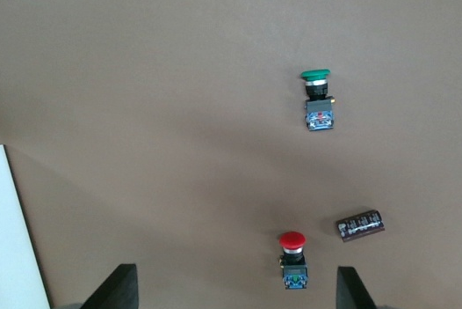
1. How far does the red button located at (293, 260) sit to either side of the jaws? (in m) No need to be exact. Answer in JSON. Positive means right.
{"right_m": 0.06}
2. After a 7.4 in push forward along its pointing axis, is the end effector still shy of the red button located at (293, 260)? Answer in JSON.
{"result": true}
